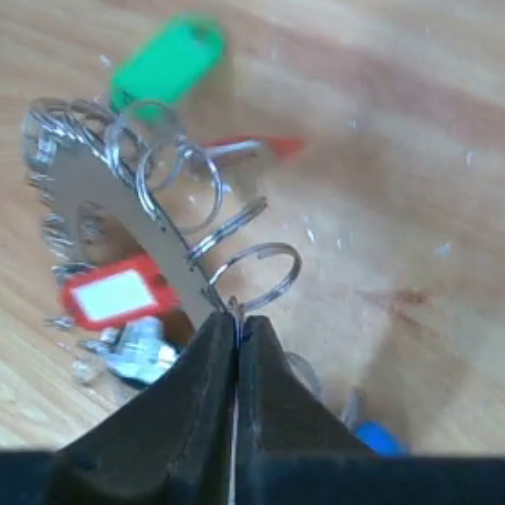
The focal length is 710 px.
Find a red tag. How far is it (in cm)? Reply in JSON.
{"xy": [126, 290], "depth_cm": 24.0}
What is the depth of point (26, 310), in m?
0.307
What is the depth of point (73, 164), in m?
0.243
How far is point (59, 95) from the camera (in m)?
0.286
